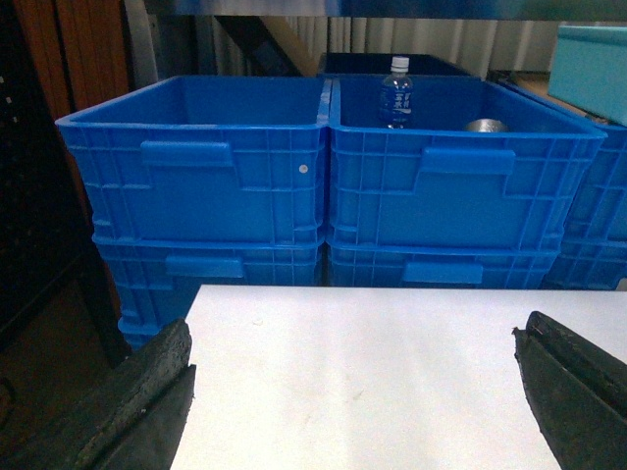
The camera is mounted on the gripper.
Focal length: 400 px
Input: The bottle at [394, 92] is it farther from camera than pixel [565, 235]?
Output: yep
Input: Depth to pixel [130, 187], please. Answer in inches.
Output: 19.1 in
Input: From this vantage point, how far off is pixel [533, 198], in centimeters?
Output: 47.6 cm
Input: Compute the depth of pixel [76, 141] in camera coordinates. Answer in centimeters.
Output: 46.3 cm
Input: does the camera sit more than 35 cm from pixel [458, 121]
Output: yep
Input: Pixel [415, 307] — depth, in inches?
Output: 19.5 in
